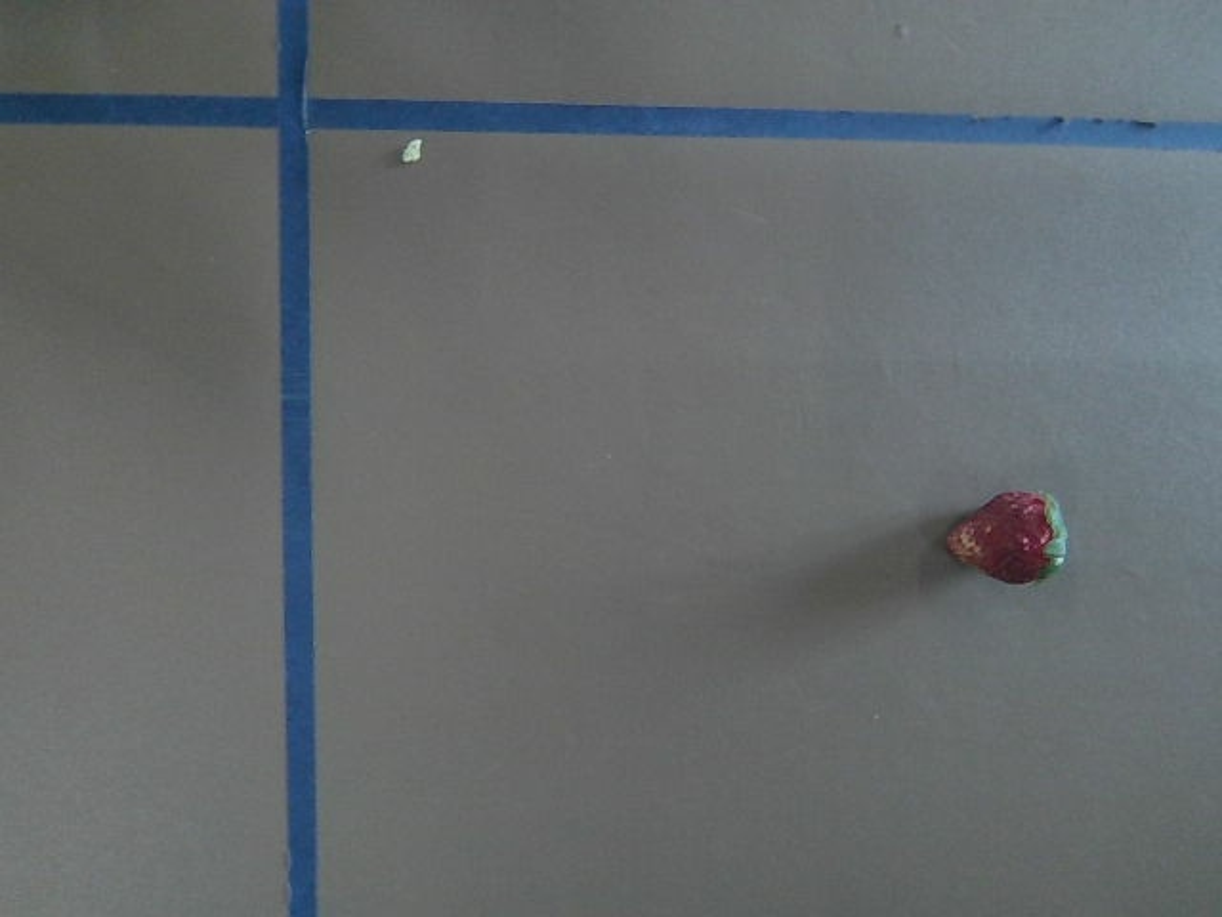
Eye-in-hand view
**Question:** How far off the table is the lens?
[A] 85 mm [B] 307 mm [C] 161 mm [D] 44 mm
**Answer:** [B]

